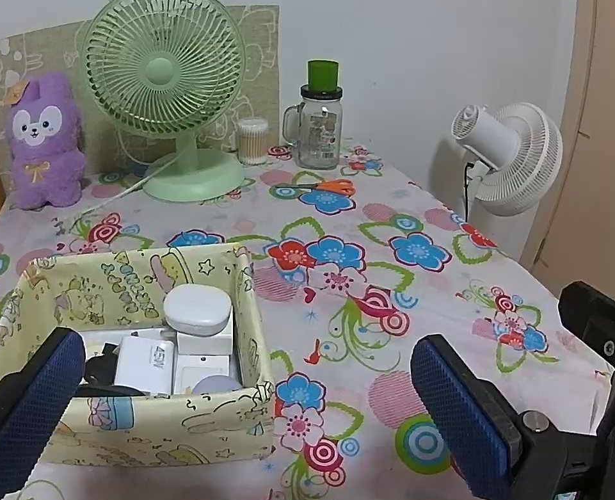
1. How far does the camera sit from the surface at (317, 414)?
approximately 0.30 m
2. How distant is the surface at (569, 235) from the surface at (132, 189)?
approximately 1.39 m
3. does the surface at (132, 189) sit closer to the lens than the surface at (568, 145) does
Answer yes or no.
yes
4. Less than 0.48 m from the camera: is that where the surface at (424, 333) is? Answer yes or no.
yes
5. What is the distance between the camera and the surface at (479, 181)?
approximately 0.88 m
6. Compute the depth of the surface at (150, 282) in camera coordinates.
approximately 0.32 m
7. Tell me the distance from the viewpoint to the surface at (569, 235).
approximately 1.20 m
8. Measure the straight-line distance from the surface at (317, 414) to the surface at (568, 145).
approximately 1.30 m
